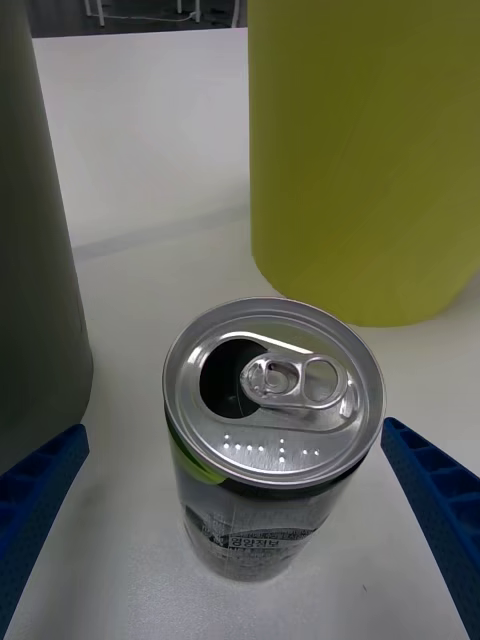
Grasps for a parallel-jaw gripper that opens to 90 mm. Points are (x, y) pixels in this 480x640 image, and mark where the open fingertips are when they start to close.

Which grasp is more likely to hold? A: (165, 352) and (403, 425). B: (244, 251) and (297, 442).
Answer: A

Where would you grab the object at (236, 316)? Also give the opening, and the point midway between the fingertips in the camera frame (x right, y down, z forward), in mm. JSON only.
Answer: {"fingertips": [[141, 404], [396, 465]], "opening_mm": 75, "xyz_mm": [7, 32, 113]}

